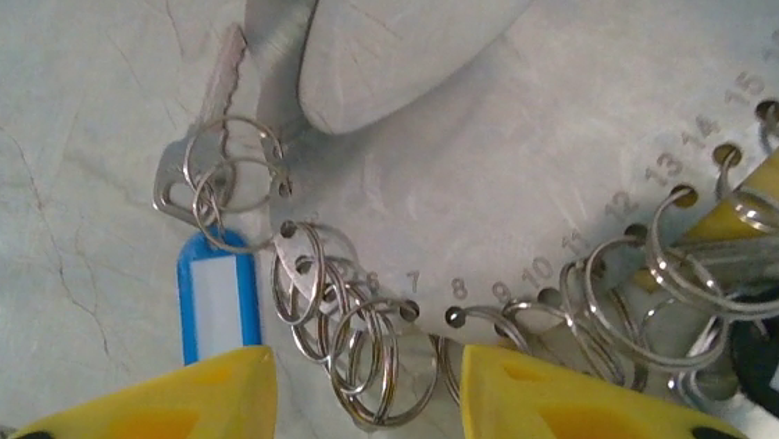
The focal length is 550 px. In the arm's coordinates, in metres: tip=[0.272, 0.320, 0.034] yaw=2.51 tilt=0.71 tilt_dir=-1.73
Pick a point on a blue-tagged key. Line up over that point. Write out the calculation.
Blue-tagged key: pixel (220, 299)
Where the gripper would land: (408, 351)
Gap right in the image ≈ -0.049 m
Gap up in the image ≈ 0.009 m
Image right, in the arm's axes = (cos(yaw), sin(yaw)) = (cos(2.51), sin(2.51)) = (-0.807, 0.590)
Image up, in the arm's axes = (-sin(yaw), cos(yaw)) = (-0.590, -0.807)
Move = gap right × image right + gap up × image up = -0.049 × (-0.807, 0.590) + 0.009 × (-0.590, -0.807) = (0.034, -0.036) m
Target = tip + move = (0.272, 0.320) + (0.034, -0.036) = (0.306, 0.284) m
Distance to move = √(0.034² + (-0.036)²) = 0.050 m
Lined up before the move (within 0.02 m)? 0.050 ≥ 0.02, so no
